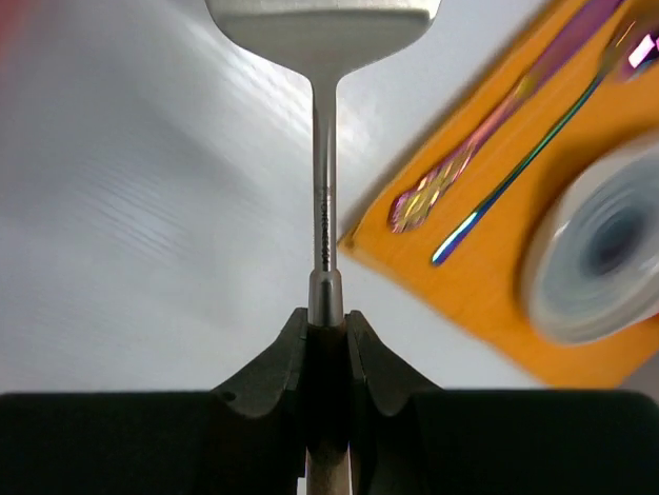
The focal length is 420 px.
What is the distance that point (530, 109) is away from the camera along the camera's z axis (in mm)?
237

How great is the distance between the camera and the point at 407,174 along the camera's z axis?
0.236 metres

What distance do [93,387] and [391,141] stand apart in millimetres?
224

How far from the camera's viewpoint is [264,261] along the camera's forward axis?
239mm

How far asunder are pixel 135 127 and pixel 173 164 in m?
0.022

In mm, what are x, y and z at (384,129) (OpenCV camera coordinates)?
(29, -63, 221)

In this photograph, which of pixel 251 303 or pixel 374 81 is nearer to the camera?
pixel 374 81

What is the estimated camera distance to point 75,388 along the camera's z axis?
240mm

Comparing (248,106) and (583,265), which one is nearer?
(248,106)

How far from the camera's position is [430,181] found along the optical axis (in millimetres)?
240

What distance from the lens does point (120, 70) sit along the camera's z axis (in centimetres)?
17.1

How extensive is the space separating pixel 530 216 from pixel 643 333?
25.5 cm

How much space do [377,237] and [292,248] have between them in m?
0.051

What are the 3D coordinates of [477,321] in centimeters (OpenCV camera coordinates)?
(11.5, 5.8, 31.9)

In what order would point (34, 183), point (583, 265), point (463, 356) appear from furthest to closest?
point (463, 356)
point (583, 265)
point (34, 183)

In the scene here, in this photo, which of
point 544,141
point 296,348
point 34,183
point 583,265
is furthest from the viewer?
point 583,265

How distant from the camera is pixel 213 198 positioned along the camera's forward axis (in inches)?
8.29

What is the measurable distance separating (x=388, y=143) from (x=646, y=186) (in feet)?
0.653

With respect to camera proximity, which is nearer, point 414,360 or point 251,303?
point 251,303

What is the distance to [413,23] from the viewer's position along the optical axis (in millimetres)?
103

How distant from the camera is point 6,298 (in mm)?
202

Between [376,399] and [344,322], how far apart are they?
4.9 centimetres

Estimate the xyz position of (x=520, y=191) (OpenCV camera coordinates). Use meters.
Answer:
(0.123, -0.036, 0.265)
